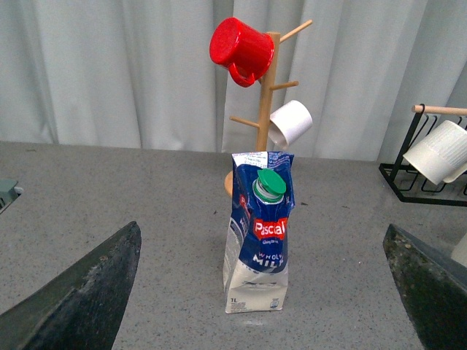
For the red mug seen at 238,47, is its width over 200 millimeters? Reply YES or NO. NO
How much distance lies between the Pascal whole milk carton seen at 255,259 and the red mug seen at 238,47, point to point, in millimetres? 277
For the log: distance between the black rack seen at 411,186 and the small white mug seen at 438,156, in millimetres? 119
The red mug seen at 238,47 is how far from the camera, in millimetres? 391
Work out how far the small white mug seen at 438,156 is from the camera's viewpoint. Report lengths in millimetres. 517
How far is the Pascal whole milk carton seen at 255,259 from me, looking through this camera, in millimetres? 288
